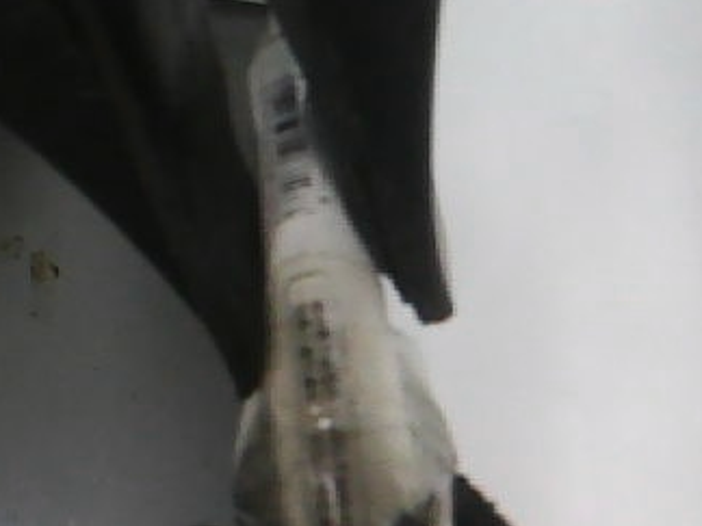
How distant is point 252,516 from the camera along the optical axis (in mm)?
120

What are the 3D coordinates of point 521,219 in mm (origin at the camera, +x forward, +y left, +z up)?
(408, -65, 16)

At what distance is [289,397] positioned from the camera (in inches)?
4.76

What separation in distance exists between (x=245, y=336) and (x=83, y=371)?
0.995 meters

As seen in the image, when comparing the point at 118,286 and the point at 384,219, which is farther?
the point at 118,286

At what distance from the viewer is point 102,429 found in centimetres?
107.5

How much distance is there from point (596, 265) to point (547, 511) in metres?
0.089

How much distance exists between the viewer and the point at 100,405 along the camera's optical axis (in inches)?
42.61

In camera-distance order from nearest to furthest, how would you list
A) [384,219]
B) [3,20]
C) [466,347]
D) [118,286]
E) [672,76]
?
[3,20] < [384,219] < [672,76] < [466,347] < [118,286]

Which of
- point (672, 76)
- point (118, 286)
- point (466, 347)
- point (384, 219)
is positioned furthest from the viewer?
point (118, 286)

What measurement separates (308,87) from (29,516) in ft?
3.291

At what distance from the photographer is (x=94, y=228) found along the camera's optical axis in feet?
3.740

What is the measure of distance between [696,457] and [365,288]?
9.76 inches

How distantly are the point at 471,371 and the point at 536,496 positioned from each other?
5.5 cm

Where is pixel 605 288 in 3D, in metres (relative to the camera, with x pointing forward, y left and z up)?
(0.378, -0.090, -0.009)

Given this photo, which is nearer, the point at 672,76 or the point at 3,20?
the point at 3,20

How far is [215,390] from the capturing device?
44.25 inches

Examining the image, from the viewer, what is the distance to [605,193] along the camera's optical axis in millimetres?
388

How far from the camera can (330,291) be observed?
0.127 m

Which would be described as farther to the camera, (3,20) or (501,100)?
(501,100)

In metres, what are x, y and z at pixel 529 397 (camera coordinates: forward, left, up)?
(0.387, -0.065, -0.049)

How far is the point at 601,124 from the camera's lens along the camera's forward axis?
39.6 centimetres

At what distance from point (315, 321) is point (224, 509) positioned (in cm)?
100.5
